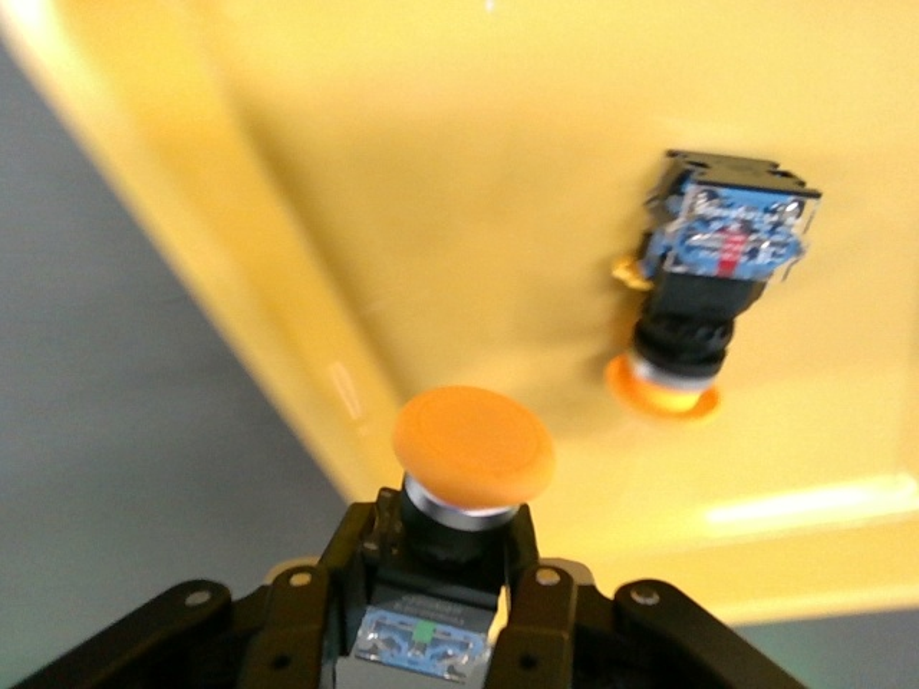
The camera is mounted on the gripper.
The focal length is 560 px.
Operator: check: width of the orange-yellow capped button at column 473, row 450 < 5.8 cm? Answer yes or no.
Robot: yes
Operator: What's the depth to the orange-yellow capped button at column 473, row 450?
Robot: 128 mm
